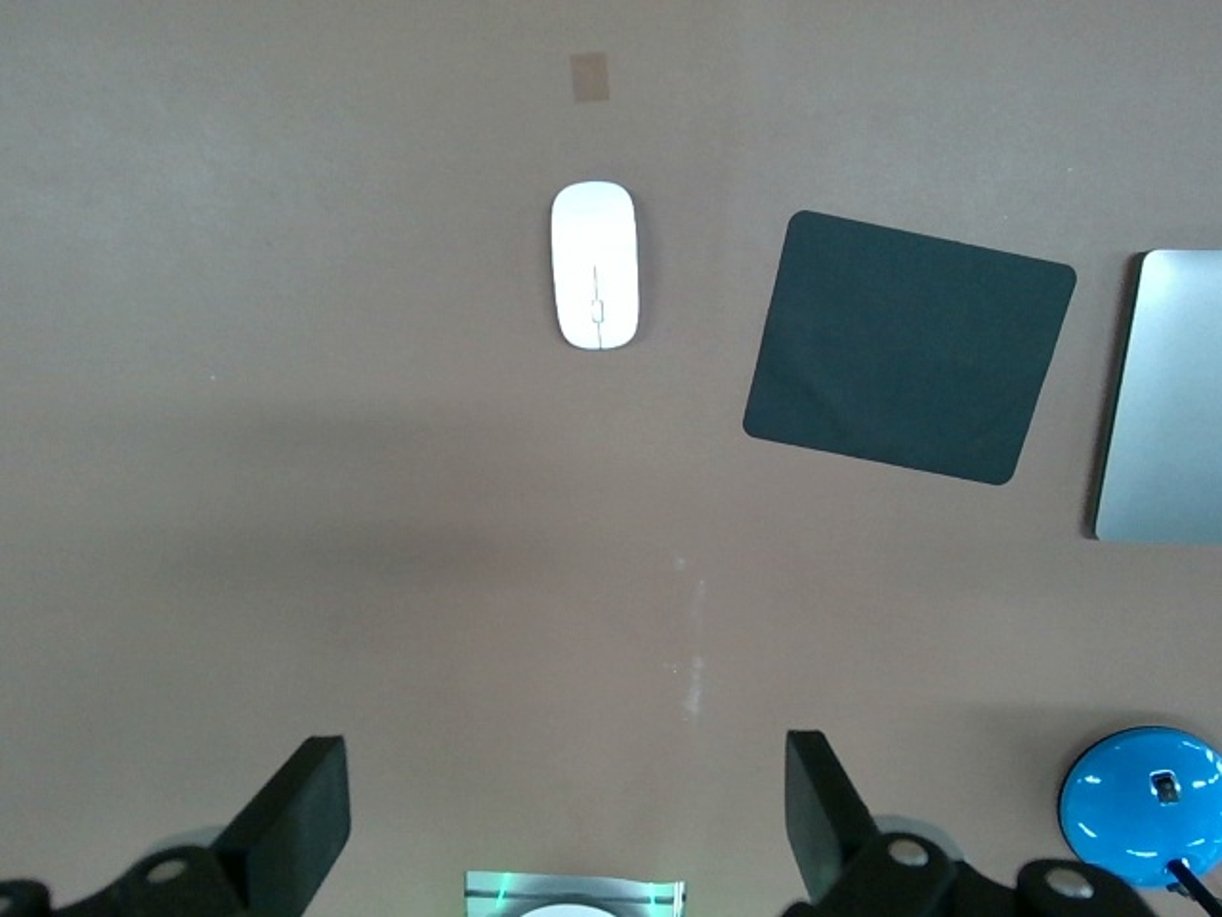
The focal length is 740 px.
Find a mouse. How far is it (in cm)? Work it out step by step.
Position in the image: (592, 211)
Edges: (591, 182), (598, 348)
Size in pixels = sqrt((598 - 591)**2 + (348 - 182)**2) = 166 px
Real size ~ 11.3 cm
Distance from the camera = focal length * real size / size in pixels = 740 * 11.3 / 166 = 50.4 cm
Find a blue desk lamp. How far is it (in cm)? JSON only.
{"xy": [1142, 791], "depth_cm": 58.8}
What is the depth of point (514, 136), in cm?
50.6
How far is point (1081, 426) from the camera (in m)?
0.541
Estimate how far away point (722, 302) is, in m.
0.529
